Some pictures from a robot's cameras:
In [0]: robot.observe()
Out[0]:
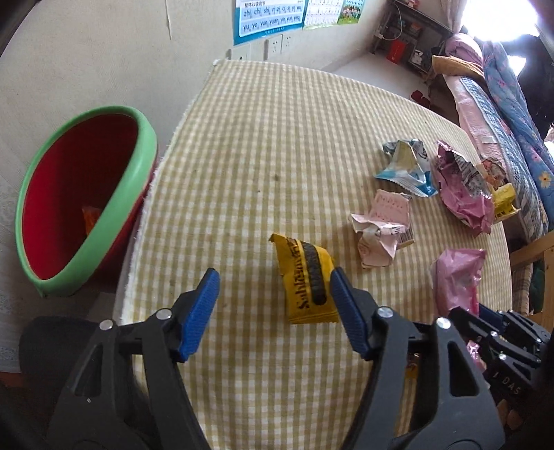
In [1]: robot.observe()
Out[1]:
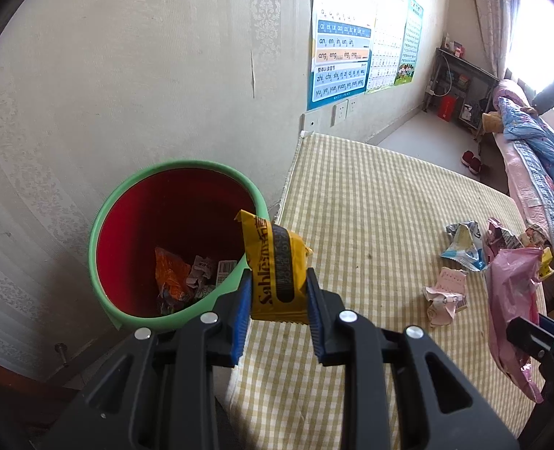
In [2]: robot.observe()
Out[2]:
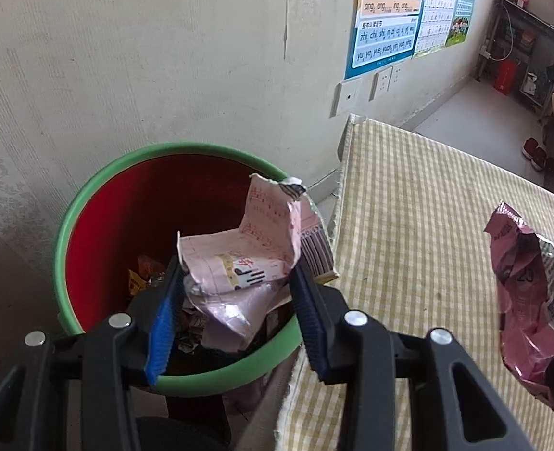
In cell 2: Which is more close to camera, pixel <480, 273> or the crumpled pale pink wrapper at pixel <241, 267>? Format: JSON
{"value": "crumpled pale pink wrapper at pixel <241, 267>"}
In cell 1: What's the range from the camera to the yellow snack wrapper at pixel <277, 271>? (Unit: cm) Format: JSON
{"value_cm": 11.2}
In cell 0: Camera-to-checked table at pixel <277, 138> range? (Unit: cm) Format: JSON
{"value_cm": 21.9}
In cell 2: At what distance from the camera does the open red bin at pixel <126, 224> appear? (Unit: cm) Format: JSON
{"value_cm": 31.7}
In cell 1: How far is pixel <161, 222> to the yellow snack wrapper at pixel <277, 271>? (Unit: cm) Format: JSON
{"value_cm": 31.9}
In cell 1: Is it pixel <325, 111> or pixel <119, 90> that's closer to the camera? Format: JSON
{"value": "pixel <119, 90>"}
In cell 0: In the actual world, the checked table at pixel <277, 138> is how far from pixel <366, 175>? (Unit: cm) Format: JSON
{"value_cm": 10.3}
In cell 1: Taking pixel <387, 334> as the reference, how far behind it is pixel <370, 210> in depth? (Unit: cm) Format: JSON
{"value_cm": 21.3}
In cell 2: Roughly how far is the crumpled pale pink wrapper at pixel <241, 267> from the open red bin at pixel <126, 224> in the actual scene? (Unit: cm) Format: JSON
{"value_cm": 27.2}
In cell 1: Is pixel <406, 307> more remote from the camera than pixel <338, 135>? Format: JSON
{"value": false}
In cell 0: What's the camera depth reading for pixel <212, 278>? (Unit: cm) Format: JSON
{"value_cm": 10.4}
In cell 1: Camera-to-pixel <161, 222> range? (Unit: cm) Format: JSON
{"value_cm": 35.6}
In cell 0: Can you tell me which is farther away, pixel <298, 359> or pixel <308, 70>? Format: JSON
{"value": "pixel <308, 70>"}
